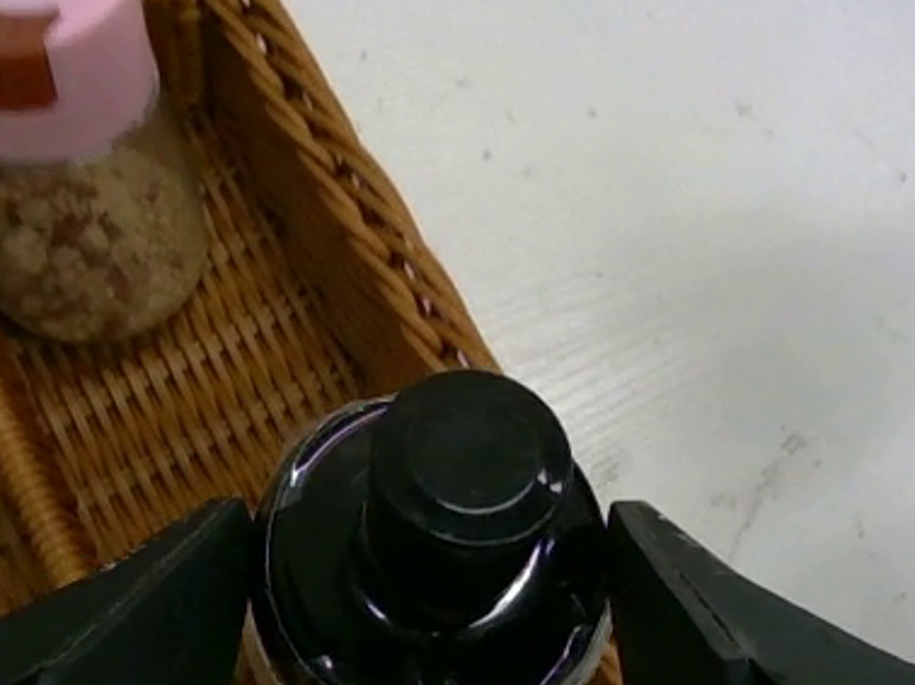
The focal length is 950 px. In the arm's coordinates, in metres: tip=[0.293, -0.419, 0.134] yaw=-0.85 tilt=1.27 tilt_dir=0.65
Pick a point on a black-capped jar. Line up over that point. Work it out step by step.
Black-capped jar: pixel (456, 473)
Going straight down, the gripper lands at: (427, 522)
Gap right in the image ≈ -0.005 m, after correcting for the viewing angle (in raw pixels, the point is right of the landing spot)
Gap up in the image ≈ -0.006 m, after correcting for the viewing angle (in raw pixels, the point is above the landing spot)
Image right, in the arm's axes = (cos(yaw), sin(yaw)) = (cos(-0.85), sin(-0.85)) = (0.660, -0.751)
Image up, in the arm's axes = (-sin(yaw), cos(yaw)) = (0.751, 0.660)
Move = gap right · image right + gap up · image up = -0.005 · (0.660, -0.751) + (-0.006) · (0.751, 0.660) = (-0.008, 0.000) m
New position = tip + move = (0.293, -0.419) + (-0.008, 0.000) = (0.285, -0.419) m
Distance to move = √((-0.008)² + 0.000²) = 0.008 m
Lined up to begin with (within 0.02 m)? 0.008 < 0.02, so yes
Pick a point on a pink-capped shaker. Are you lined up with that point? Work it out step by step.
Pink-capped shaker: pixel (42, 93)
Going straight down, the gripper lands at: (427, 522)
Gap right in the image ≈ -0.072 m
Gap up in the image ≈ 0.082 m
Image right, in the arm's axes = (cos(yaw), sin(yaw)) = (cos(-0.85), sin(-0.85)) = (0.660, -0.751)
Image up, in the arm's axes = (-sin(yaw), cos(yaw)) = (0.751, 0.660)
Move = gap right · image right + gap up · image up = -0.072 · (0.660, -0.751) + 0.082 · (0.751, 0.660) = (0.014, 0.108) m
New position = tip + move = (0.293, -0.419) + (0.014, 0.108) = (0.307, -0.311) m
Distance to move = √(0.014² + 0.108²) = 0.109 m
Lined up (within 0.02 m)? 0.109 ≥ 0.02, so no
